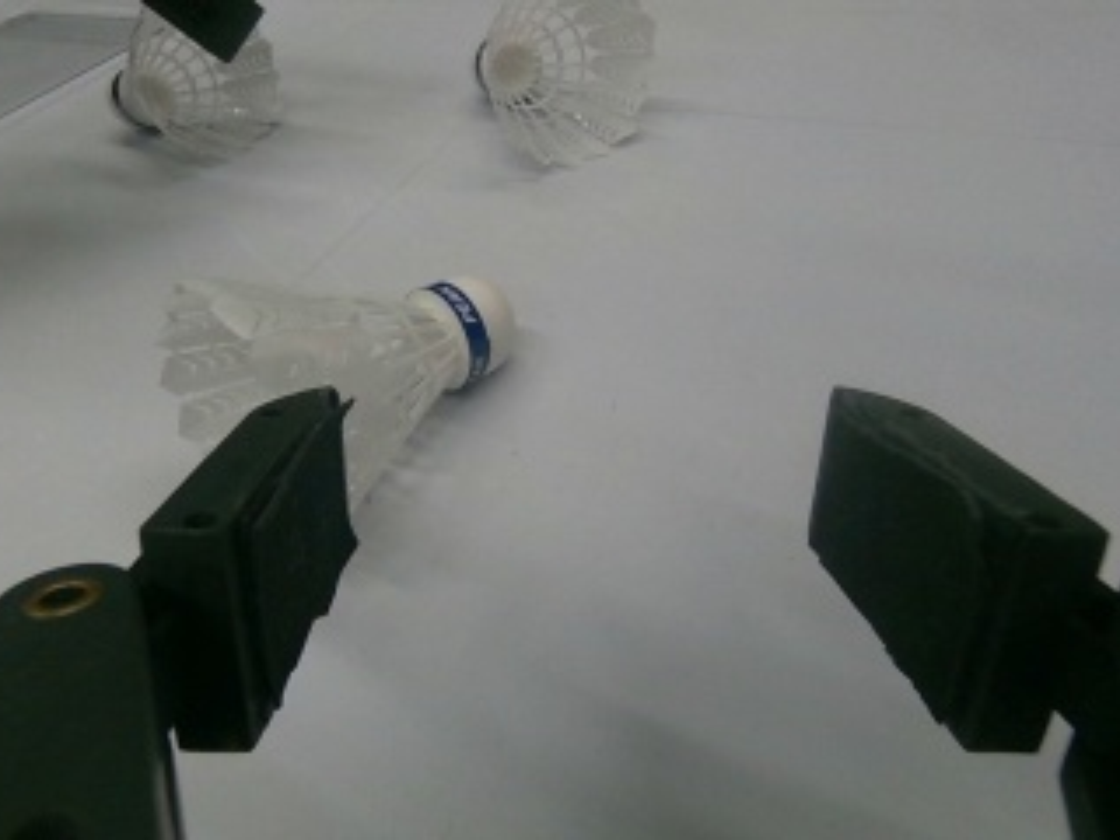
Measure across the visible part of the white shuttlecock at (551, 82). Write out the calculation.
Real span ≈ 6.1 cm
Edge pixels: (481, 82), (645, 82)
Span in pixels = 645 − 481 = 164 px
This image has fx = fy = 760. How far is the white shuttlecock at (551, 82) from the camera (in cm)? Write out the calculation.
Distance = focal length × real span ÷ span in pixels = 760 × 6.1 ÷ 164 = 28.3 cm
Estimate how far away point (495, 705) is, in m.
0.136
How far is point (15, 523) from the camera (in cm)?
18.3
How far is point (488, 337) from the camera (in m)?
0.181
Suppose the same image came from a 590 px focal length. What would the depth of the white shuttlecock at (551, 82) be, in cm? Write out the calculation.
Distance = focal length × real span ÷ span in pixels = 590 × 6.1 ÷ 164 = 21.9 cm
